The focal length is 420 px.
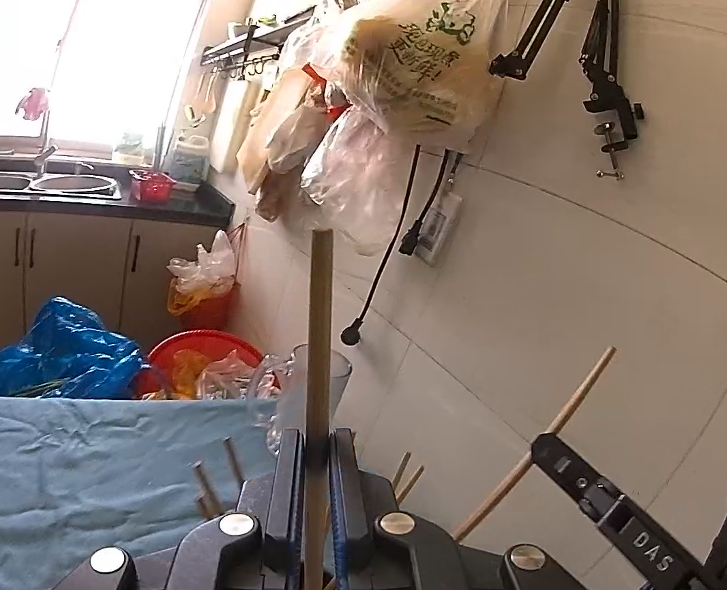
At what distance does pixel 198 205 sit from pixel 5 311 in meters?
0.799

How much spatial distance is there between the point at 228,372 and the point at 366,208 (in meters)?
0.495

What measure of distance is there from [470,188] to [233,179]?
1.044 meters

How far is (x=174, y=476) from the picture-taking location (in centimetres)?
42.7

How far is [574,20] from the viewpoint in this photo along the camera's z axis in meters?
0.449

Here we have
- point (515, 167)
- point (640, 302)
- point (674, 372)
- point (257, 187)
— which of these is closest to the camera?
point (674, 372)

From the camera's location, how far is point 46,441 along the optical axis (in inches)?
14.74

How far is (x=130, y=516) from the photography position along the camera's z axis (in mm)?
346

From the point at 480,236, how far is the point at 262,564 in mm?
578

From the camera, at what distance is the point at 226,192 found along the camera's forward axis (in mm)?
1459

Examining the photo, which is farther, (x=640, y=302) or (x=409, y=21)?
(x=409, y=21)

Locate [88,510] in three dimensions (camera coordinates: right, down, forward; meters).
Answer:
(-0.282, 0.221, 0.324)

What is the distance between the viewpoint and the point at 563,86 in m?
0.478

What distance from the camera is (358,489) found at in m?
0.087

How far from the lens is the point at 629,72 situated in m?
0.397

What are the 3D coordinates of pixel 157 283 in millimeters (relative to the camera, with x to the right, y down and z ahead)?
(-704, -52, 1324)

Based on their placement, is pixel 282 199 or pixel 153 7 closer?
pixel 282 199

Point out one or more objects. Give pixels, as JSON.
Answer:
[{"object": "window", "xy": [81, 37]}]
